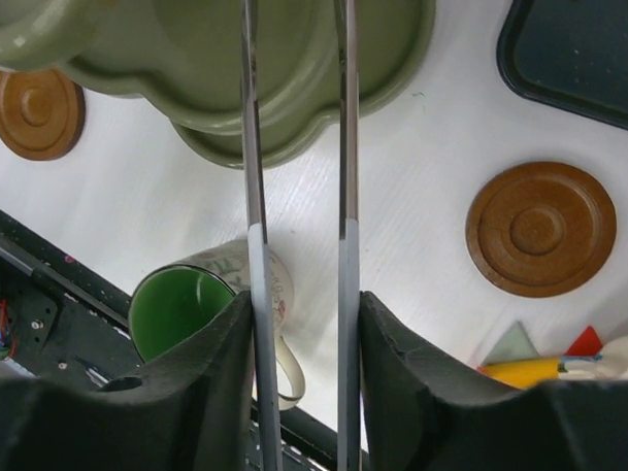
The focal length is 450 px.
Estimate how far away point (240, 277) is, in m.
0.336
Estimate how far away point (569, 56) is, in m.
0.332
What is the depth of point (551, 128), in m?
0.344
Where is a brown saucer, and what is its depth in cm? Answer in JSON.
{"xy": [542, 219], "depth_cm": 35.2}
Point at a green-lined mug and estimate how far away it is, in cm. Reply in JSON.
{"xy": [184, 293], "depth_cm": 40.7}
